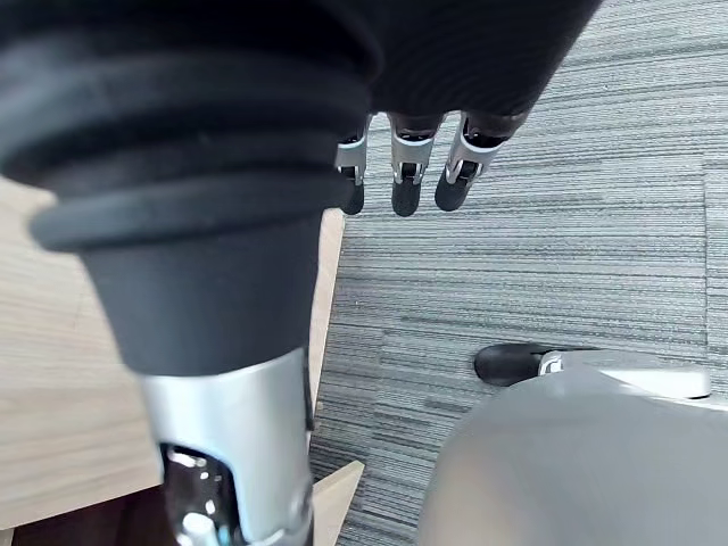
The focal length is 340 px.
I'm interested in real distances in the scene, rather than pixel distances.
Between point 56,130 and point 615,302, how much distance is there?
645 millimetres

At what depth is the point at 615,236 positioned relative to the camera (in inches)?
21.06

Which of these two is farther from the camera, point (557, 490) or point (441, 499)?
point (441, 499)

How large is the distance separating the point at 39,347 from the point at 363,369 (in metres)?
0.472

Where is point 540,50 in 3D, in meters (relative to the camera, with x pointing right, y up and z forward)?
(0.034, 0.043, 0.062)

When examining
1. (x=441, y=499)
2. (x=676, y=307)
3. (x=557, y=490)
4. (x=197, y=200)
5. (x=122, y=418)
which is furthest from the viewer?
(x=676, y=307)

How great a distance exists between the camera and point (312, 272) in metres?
0.061

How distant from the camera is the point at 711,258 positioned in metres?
0.480

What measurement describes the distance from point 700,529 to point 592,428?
0.068 metres

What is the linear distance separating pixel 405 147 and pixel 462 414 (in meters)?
0.513

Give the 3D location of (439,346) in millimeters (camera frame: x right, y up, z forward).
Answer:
(147, -103, 591)

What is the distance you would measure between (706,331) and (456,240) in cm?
37.3

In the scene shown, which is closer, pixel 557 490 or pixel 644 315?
pixel 557 490

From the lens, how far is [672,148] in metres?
0.529

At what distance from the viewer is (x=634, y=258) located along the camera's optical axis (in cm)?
51.9

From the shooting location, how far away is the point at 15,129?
1.57 inches

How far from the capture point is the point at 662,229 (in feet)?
1.677

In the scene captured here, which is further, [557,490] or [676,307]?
[676,307]

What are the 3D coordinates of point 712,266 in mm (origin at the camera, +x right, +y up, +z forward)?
(511, 29, 477)

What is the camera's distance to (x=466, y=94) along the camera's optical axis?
72 millimetres

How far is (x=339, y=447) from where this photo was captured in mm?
613

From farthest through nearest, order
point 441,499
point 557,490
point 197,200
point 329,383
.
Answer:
1. point 329,383
2. point 441,499
3. point 557,490
4. point 197,200

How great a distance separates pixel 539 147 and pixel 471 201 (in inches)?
5.86
